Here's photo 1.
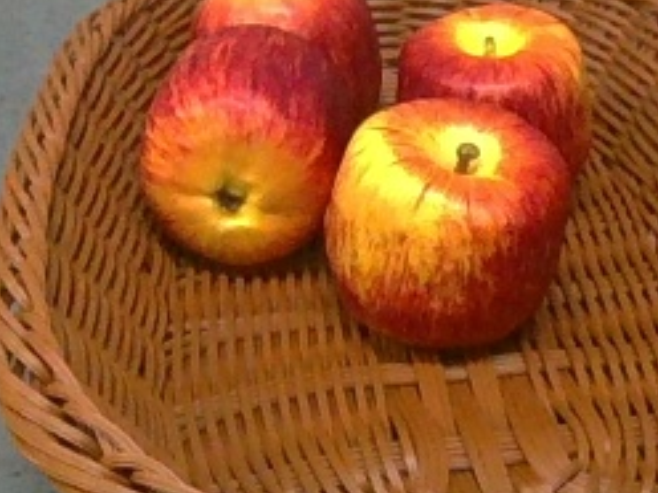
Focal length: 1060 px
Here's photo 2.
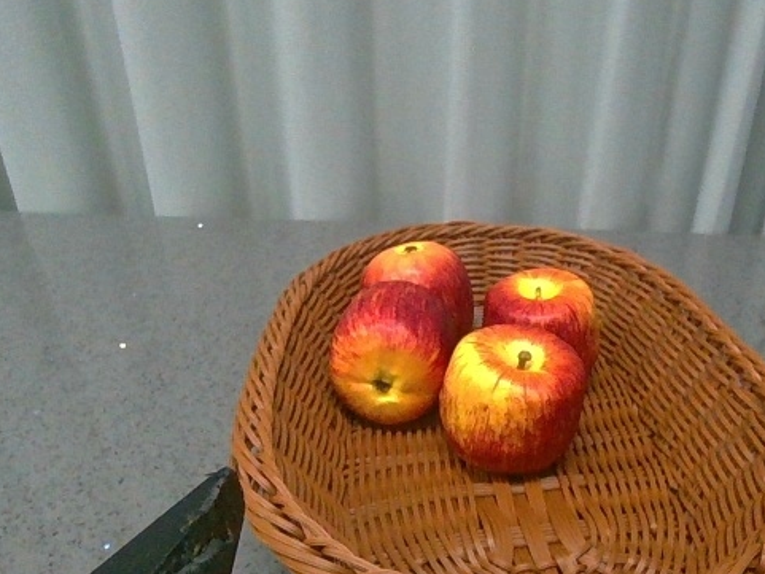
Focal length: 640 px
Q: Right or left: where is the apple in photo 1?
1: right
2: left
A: 1: right
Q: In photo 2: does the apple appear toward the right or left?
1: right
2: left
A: 1: right
